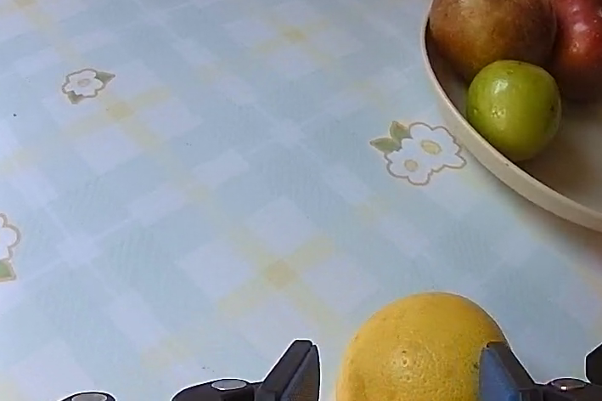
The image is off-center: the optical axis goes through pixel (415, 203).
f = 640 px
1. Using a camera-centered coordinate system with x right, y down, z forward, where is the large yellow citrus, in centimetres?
0.4, 4.8, 16.1
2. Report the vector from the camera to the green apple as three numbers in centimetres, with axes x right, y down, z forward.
5.2, -4.3, 28.0
